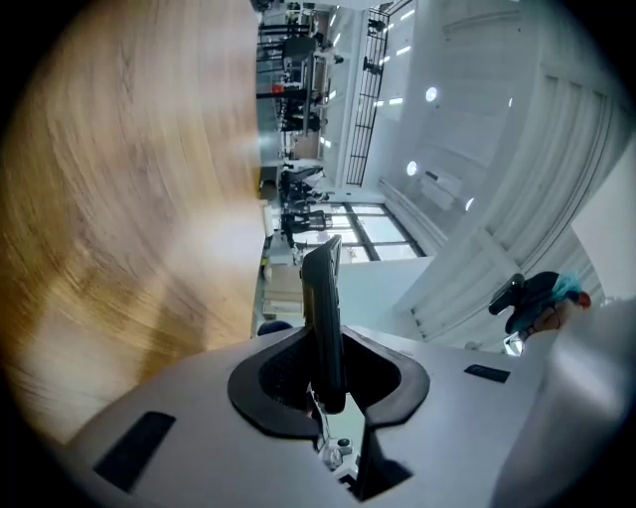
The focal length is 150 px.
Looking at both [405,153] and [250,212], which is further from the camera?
[405,153]

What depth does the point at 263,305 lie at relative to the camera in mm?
2224

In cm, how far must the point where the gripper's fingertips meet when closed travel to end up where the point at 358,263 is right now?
340.8

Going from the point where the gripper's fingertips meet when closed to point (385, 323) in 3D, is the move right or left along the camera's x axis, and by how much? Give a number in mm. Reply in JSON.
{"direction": "right", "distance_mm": 1130}

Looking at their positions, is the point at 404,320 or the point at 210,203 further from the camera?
the point at 404,320

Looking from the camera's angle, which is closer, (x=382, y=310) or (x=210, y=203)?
(x=210, y=203)

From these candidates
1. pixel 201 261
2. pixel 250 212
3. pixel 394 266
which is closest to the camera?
pixel 201 261

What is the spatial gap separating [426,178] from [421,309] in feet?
15.80

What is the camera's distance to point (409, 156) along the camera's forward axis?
520.2cm

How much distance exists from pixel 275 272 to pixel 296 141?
5.51 m

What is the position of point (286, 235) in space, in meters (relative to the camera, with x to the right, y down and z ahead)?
(-0.630, -0.294, 2.615)

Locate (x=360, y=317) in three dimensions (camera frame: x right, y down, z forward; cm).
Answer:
(67.8, 118.1, 252.2)

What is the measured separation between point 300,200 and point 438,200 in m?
4.80

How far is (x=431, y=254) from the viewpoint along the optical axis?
159.27 inches

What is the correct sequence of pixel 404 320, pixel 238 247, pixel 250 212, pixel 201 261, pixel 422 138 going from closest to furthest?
pixel 201 261 < pixel 238 247 < pixel 250 212 < pixel 404 320 < pixel 422 138

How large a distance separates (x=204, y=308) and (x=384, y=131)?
23.549 feet

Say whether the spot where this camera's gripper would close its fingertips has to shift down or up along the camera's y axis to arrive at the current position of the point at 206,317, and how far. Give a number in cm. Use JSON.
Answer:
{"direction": "down", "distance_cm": 6.8}

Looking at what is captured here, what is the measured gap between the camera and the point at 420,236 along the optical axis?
4.46m

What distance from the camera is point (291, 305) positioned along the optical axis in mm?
2381

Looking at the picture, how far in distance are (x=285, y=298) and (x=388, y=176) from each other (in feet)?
22.34

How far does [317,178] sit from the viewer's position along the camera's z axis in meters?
3.23

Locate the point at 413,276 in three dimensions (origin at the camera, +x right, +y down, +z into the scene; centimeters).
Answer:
(218.1, 57.8, 324.4)

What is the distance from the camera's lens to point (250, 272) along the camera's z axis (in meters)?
0.52

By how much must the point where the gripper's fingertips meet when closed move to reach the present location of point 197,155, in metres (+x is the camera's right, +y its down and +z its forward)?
(-0.234, -0.230, 0.087)

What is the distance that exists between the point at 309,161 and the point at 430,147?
4.84 metres

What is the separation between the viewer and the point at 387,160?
5.66 m

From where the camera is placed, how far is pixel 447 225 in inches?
157.27
